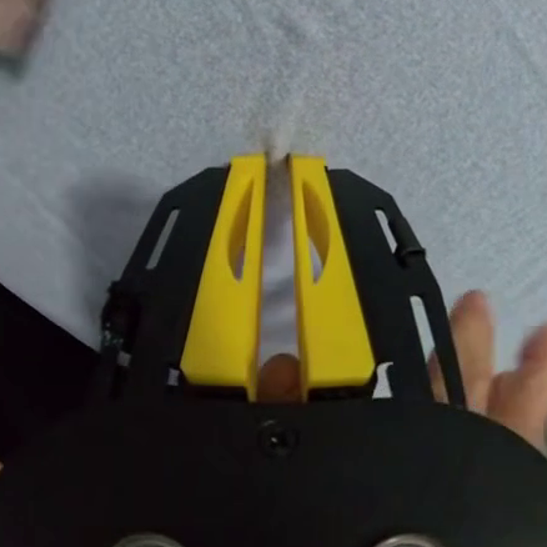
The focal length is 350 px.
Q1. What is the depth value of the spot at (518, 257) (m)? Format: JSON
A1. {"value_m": 0.18}

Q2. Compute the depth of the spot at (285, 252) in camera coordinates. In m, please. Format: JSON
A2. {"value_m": 0.19}

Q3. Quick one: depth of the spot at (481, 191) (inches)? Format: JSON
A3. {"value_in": 6}

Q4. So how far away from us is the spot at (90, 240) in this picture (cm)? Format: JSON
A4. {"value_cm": 22}

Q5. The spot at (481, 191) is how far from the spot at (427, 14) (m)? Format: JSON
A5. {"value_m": 0.09}

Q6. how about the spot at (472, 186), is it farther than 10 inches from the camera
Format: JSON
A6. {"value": false}

